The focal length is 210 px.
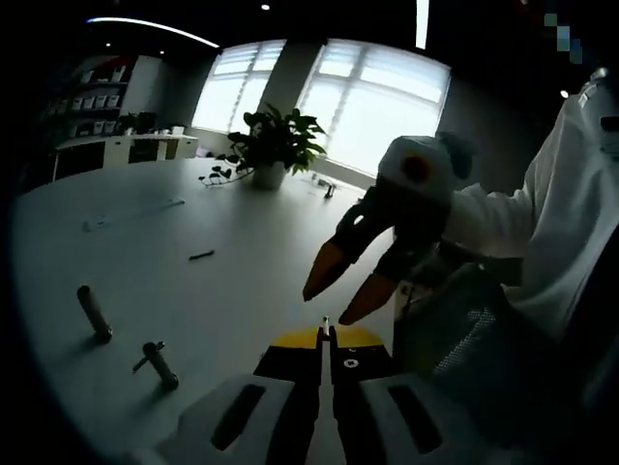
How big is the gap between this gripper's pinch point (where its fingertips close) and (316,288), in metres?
0.045

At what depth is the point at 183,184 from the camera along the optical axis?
0.572 metres

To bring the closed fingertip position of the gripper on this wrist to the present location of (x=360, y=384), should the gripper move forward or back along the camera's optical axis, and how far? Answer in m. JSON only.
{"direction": "back", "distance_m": 0.059}

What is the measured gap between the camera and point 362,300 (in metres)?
0.141

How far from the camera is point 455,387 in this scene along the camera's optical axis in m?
0.156

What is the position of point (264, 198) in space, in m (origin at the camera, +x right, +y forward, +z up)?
(-0.207, 0.703, 0.138)

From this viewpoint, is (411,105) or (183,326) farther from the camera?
(411,105)

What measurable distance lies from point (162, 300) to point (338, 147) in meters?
2.482

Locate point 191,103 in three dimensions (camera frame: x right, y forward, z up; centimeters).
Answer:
(-271.8, 294.4, 278.0)

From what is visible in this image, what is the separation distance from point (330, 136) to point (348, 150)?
303 millimetres

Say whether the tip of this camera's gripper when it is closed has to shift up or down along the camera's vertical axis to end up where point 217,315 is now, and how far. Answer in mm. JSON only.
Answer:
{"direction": "down", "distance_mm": 40}

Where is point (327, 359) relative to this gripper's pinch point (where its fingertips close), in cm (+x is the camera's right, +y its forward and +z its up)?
(0.2, 10.2, -9.1)

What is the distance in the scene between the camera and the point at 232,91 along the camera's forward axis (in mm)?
2651

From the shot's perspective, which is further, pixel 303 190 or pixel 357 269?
pixel 303 190

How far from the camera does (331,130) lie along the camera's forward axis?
2.313 metres

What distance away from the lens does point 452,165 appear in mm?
146

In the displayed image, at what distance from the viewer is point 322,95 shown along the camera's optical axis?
2.207 metres

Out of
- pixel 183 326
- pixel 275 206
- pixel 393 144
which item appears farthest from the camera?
pixel 275 206

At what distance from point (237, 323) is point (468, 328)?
0.310m

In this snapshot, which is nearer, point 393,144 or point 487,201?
point 393,144

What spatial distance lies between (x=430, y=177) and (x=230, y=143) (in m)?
3.504

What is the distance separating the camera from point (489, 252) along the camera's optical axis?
21.5cm

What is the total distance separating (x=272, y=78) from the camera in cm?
227.0

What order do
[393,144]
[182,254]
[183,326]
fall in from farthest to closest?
1. [182,254]
2. [183,326]
3. [393,144]

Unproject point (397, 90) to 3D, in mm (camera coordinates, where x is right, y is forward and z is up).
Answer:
(910, 1898, 1766)

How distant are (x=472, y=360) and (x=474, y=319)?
0.065 meters
